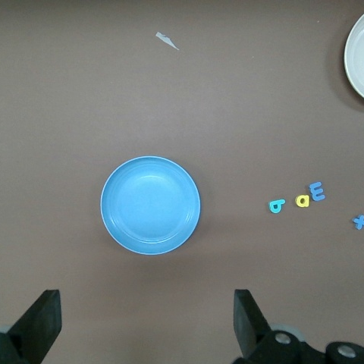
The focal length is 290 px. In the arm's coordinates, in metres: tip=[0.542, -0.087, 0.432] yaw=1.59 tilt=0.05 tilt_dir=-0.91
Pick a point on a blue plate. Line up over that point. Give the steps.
Blue plate: at (150, 205)
Where the gripper would land: (170, 191)
Error right in the image ≈ -0.041 m
Error up in the image ≈ -0.028 m
Image right, in the arm's axes = (cos(yaw), sin(yaw)) = (cos(1.59), sin(1.59)) = (-0.019, 1.000)
Image up, in the arm's axes = (-sin(yaw), cos(yaw)) = (-1.000, -0.019)
Move = error right * image right + error up * image up = -0.041 * (-0.019, 1.000) + (-0.028) * (-1.000, -0.019) = (0.029, -0.040) m
Goal = tip + move = (0.542, -0.087) + (0.029, -0.040) = (0.571, -0.127) m
Length of the move = sqrt(0.029^2 + (-0.040)^2) = 0.049 m
Already lined up (within 0.02 m)? 0.049 >= 0.02, so no
